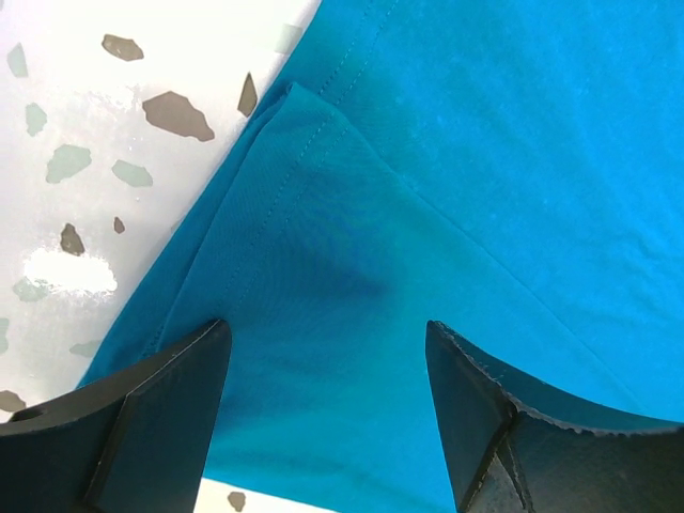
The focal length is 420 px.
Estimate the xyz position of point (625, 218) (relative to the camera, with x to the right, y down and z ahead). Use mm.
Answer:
(136, -20, 203)

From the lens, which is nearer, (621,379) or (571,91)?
(571,91)

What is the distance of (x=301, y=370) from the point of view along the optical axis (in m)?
0.169

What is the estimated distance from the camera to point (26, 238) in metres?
0.124

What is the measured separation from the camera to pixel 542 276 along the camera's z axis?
19.7 cm

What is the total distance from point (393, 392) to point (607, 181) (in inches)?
5.47

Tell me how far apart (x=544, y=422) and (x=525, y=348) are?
0.157 metres

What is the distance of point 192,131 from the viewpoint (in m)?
0.130

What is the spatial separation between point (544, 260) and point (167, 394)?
0.554 feet

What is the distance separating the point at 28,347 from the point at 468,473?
0.139 meters

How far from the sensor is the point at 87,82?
11.7 centimetres

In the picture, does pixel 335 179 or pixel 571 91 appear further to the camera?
pixel 571 91

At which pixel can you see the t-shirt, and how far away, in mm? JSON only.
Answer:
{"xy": [481, 160], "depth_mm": 166}

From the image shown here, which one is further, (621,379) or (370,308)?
(621,379)

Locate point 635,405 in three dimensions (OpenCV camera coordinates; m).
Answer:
(0.179, 0.091, 0.258)

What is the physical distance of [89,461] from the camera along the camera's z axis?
0.219 feet

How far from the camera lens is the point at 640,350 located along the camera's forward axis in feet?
0.792

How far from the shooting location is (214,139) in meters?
0.132
